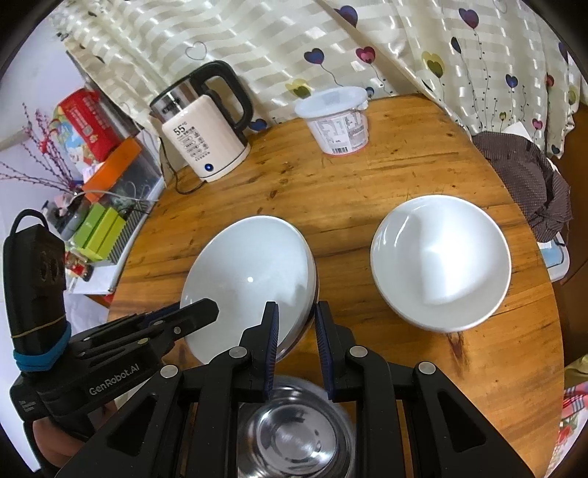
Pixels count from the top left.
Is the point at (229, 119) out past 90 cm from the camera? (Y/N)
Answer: N
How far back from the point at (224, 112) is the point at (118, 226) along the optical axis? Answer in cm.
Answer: 14.3 cm
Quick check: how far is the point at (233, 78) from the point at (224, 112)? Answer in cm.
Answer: 8.3 cm
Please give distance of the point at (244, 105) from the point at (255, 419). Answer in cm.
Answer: 50.9 cm
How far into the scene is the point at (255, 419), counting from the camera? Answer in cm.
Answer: 16.5 cm
